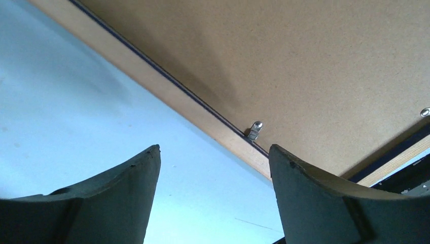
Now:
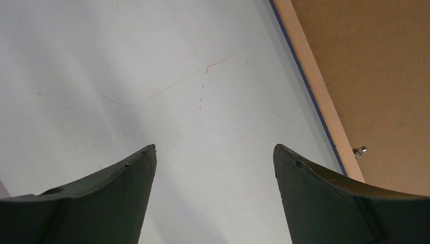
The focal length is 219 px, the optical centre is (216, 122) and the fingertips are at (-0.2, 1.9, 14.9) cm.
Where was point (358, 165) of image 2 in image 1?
[257, 150]
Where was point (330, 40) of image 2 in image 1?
out of view
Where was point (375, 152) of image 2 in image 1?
[275, 122]
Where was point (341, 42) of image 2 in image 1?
out of view
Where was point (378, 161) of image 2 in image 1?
[283, 131]
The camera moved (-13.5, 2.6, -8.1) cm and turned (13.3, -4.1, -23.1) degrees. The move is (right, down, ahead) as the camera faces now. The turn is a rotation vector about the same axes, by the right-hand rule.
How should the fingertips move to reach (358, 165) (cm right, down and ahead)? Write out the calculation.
In image 1: (257, 150)
Lens distortion: small
Corrected for the turn = (257, 150) rotated by (-13.3, 4.1, 23.1) degrees = (250, 222)
Disparity in x = 250 - 358 = -108 px
Pixels from centre = 250 - 216 = 34 px
Depth = (focal length * move right - pixels from centre * move ahead) / disparity = (219 * (-13.5) - 34 * (-8.1)) / (-108) = (-2956.5 - (-275.4)) / (-108) = -2681.1 / (-108) = 24.8 cm
Right of the camera ~ 16.2 cm
Down from the camera ~ 5.0 cm
From the fingertips = (right, down, depth) - fingertips = (16.2, 5.0, 24.8) - (-0.2, 1.9, 14.9) = (16.4, 3.1, 9.9) cm
Between the fingers? no
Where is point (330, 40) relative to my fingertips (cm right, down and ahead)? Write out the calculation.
In image 1: out of view, so can't triangulate
Depth ~ 22.7 cm
Right of the camera = (x - centre x) * depth / focal length = (330 - 216) * 22.7 / 219 = 11.8 cm
Down from the camera = (y - centre y) * depth / focal length = (40 - 122) * 22.7 / 219 = -8.5 cm
From the fingertips = (right, down, depth) - fingertips = (11.8, -8.5, 22.7) - (-0.2, 1.9, 14.9) = (12.0, -10.4, 7.8) cm
Between the fingers? no
